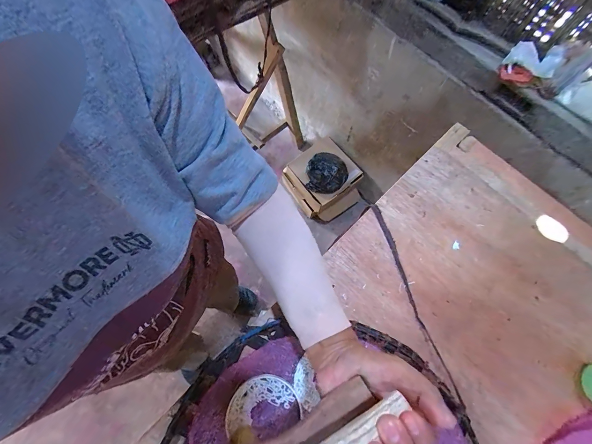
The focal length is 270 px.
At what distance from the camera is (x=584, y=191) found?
2.073 ft

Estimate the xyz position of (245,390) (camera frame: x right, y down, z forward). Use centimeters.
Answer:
(-6.1, 20.3, 32.5)

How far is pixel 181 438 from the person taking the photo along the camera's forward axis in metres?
0.325

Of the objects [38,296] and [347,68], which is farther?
[347,68]

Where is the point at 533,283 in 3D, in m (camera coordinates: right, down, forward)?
(0.344, 0.089, 0.391)

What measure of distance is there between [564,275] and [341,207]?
103.1cm

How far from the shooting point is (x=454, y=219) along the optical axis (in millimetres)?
417

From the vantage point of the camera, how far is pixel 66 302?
0.697 ft

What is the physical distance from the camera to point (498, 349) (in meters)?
0.367

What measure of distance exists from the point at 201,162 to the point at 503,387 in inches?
18.05

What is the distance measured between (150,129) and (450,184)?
16.73 inches

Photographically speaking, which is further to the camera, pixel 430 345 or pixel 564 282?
pixel 564 282

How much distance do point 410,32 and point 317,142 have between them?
0.684 m

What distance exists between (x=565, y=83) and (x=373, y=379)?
743mm

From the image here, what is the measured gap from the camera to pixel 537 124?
631 mm

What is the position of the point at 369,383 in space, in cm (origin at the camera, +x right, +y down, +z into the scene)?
(6.6, 14.6, 24.4)

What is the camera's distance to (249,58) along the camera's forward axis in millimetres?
1229

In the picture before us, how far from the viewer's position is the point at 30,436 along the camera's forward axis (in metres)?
1.002

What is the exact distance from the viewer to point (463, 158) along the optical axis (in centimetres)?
45.3

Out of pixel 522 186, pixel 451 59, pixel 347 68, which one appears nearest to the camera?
pixel 522 186

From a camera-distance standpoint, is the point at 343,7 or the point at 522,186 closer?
the point at 522,186

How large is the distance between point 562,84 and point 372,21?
18.69 inches

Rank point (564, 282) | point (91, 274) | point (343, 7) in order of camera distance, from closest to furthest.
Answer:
point (91, 274)
point (564, 282)
point (343, 7)
